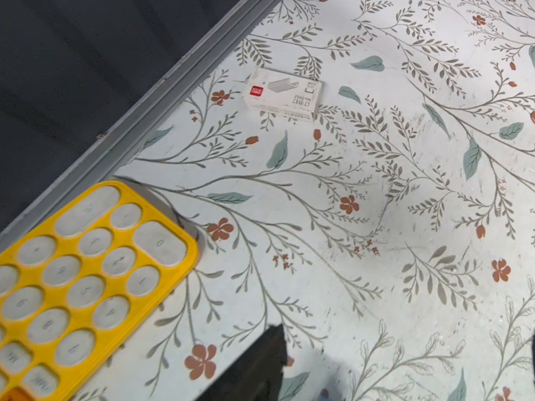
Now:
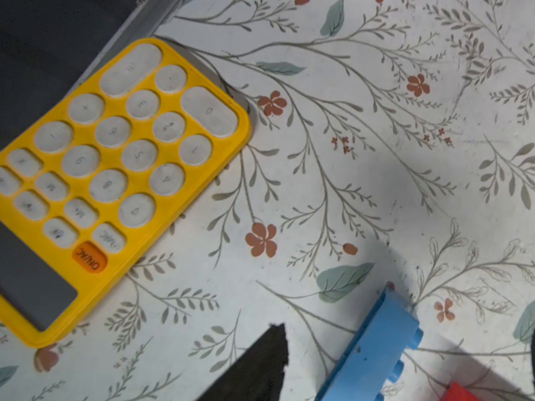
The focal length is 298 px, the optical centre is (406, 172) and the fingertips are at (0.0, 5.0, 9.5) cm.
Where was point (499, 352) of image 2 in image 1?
out of view
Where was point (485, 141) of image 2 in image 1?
[406, 247]
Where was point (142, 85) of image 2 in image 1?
[97, 224]
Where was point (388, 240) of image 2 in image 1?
[323, 347]
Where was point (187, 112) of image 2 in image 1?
[138, 245]
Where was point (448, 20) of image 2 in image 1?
[373, 151]
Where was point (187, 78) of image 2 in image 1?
[142, 215]
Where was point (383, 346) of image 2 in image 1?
out of view
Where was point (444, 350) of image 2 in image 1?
out of view
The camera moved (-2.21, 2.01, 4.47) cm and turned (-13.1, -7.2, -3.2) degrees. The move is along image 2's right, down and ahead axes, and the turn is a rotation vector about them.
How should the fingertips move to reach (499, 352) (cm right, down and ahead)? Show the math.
Match in image 1: out of view, so can't triangulate
Estimated depth ~ 16.6 cm
Right of the camera ~ 5.2 cm
Down from the camera ~ 9.4 cm
Offset = (right, down, depth) - fingertips = (5.2, 9.4, 16.6) - (0.0, 5.0, 9.5) = (5.2, 4.4, 7.1) cm
Would the fingertips close on that exact spot? no
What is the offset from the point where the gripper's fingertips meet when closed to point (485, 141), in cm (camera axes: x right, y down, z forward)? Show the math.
Match in image 1: (406, 247)
Lens distortion: small
Without the rotation = (406, 247) rotated by (13.1, 7.2, 3.2) degrees = (441, 178)
Parallax in x = 441 - 485 = -44 px
Pixels from centre = 441 - 406 = 35 px
Depth = (focal length * move right - pixels from centre * move ahead) / parallax = (298 * (-2.21) - 35 * 4.47) / (-44) = (-658.58 - 156.45) / (-44) = -815.03 / (-44) = 18.5 cm
Right of the camera = (x - centre x) * depth / focal length = (485 - 406) * 18.5 / 298 = 4.9 cm
Down from the camera = (y - centre y) * depth / focal length = (141 - 172) * 18.5 / 298 = -1.9 cm
Offset = (right, down, depth) - fingertips = (4.9, -1.9, 18.5) - (0.0, 5.0, 9.5) = (4.9, -6.9, 9.0) cm
Would the fingertips close on that exact spot? no
